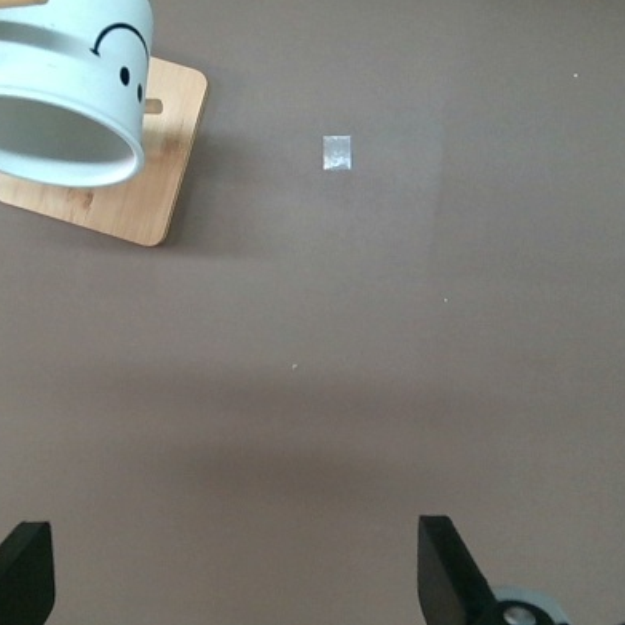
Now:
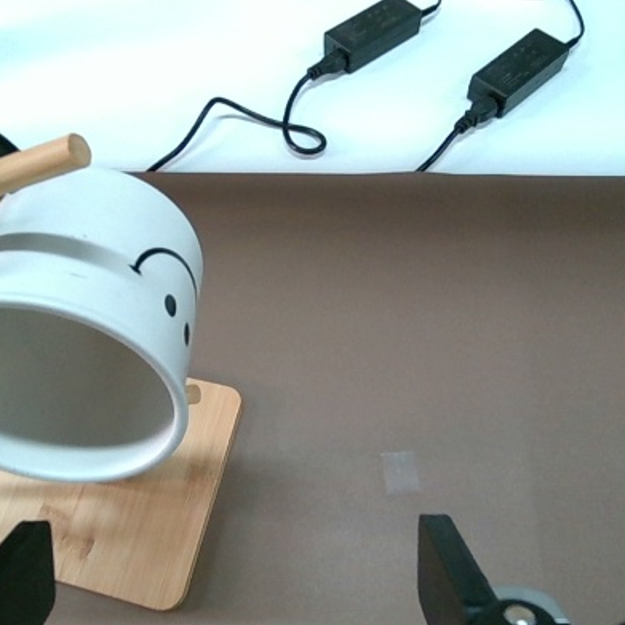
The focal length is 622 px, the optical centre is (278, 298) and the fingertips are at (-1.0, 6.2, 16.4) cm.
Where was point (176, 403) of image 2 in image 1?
[134, 149]
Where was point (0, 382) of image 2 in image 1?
[8, 127]
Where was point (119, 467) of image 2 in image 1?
[101, 179]
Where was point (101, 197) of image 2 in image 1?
out of view
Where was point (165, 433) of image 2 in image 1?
[130, 162]
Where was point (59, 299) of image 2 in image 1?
[41, 90]
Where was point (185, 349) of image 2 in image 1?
[139, 106]
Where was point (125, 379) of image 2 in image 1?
[97, 132]
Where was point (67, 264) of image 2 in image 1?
[43, 55]
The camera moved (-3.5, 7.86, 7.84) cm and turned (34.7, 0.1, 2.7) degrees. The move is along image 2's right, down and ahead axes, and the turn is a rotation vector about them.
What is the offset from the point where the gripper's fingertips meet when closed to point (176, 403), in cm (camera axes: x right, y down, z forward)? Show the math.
Match in image 1: (134, 149)
Lens distortion: small
Without the rotation = (134, 149) rotated by (-34.7, -0.1, -2.7) degrees = (128, 547)
Parallax in y = 547 - 403 = 144 px
Pixels from centre = 547 - 298 = 249 px
Depth = (focal length * move down - pixels from centre * move ahead) / parallax = (622 * 7.86 - 249 * 7.84) / 144 = (4888.92 - 1952.16) / 144 = 2936.76 / 144 = 20.4 cm
Right of the camera = (x - centre x) * depth / focal length = (176 - 278) * 20.4 / 622 = -3.3 cm
Down from the camera = (y - centre y) * depth / focal length = (403 - 298) * 20.4 / 622 = 3.4 cm
From the fingertips = (right, down, depth) - fingertips = (-3.3, 3.4, 20.4) - (-1.0, 6.2, 16.4) = (-2.3, -2.8, 4.0) cm
Between the fingers? no
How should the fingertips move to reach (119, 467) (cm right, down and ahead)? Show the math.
Match in image 1: (101, 179)
Lens distortion: small
Without the rotation = (101, 179) rotated by (-34.7, -0.1, -2.7) degrees = (90, 583)
Parallax in y = 583 - 467 = 116 px
Pixels from centre = 583 - 298 = 285 px
Depth = (focal length * move down - pixels from centre * move ahead) / parallax = (622 * 7.86 - 285 * 7.84) / 116 = (4888.92 - 2234.4) / 116 = 2654.52 / 116 = 22.9 cm
Right of the camera = (x - centre x) * depth / focal length = (119 - 278) * 22.9 / 622 = -5.9 cm
Down from the camera = (y - centre y) * depth / focal length = (467 - 298) * 22.9 / 622 = 6.2 cm
From the fingertips = (right, down, depth) - fingertips = (-5.9, 6.2, 22.9) - (-1.0, 6.2, 16.4) = (-4.9, 0.0, 6.5) cm
Between the fingers? no
